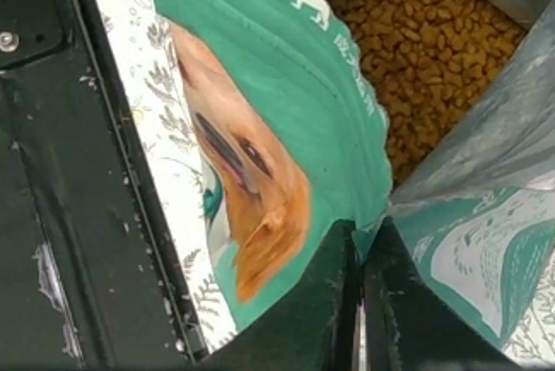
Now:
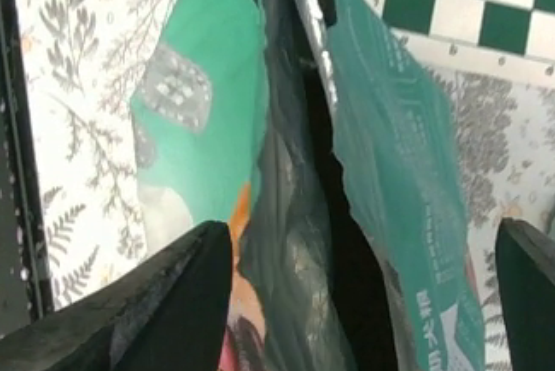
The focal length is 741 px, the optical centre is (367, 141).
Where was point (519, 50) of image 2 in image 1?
out of view
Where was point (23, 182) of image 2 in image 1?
[158, 252]
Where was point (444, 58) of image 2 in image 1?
out of view
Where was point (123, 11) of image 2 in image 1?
hidden
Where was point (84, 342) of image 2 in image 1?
on the gripper
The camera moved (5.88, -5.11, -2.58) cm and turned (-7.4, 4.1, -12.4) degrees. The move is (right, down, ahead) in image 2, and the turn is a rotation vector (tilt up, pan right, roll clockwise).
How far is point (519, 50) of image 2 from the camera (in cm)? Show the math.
Same point in image 1: out of view, so can't triangulate
Estimated depth ≈ 55.4 cm
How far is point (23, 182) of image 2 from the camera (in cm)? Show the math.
Same point in image 1: (158, 252)
Lens distortion: small
With the camera's turn undone = (158, 252) rotated by (7.4, -4.1, 12.4) degrees = (92, 104)
Parallax in y = 104 - 182 = -78 px
Pixels from centre = 104 - 141 = -37 px
Depth = (focal length · move down - pixels from centre · move ahead) / parallax = (741 · (-5.11) - (-37) · (-2.58)) / (-78) = (-3786.51 - 95.46) / (-78) = -3881.97 / (-78) = 49.8 cm
